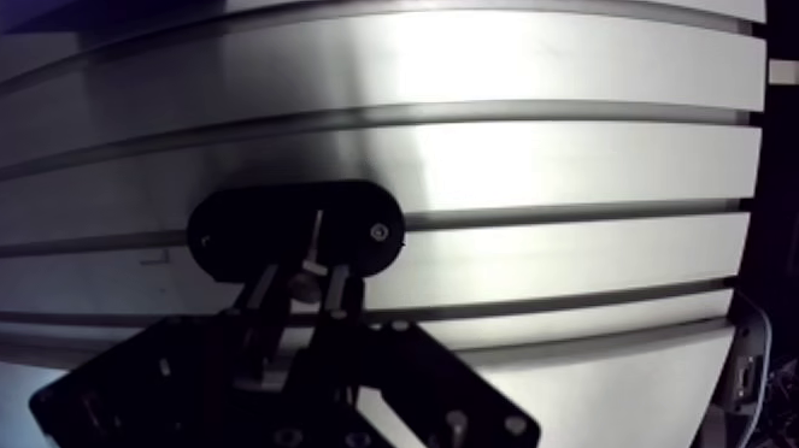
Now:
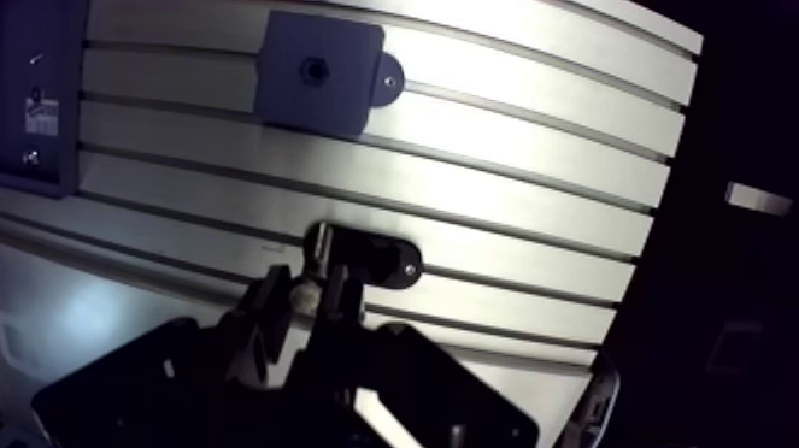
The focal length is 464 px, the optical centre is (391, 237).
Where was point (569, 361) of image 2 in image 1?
[695, 317]
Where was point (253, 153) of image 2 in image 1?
[85, 119]
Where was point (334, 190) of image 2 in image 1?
[215, 134]
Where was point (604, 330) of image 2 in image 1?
[738, 252]
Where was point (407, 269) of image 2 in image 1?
[375, 232]
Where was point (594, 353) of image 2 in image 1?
[729, 292]
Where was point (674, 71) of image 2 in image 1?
out of view
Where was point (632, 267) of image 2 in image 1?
[755, 134]
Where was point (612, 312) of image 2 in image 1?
[744, 218]
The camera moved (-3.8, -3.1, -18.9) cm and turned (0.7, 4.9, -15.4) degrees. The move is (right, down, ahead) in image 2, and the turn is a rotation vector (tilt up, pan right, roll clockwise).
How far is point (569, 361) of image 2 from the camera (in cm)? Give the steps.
In image 1: (695, 317)
Lens distortion: too large to triangulate
Estimated depth ≈ 43.9 cm
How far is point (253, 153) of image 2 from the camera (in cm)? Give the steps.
In image 1: (85, 119)
Lens distortion: too large to triangulate
Estimated depth ≈ 37.2 cm
